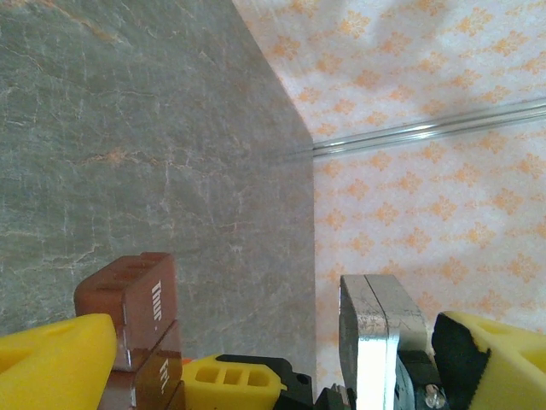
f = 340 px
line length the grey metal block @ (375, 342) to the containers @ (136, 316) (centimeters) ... 7.5
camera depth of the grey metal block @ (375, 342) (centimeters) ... 10.4
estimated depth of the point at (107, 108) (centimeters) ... 26.5
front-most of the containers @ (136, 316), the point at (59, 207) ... containers @ (136, 316)
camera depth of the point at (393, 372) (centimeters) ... 10.4
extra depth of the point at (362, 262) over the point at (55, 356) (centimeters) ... 71.6
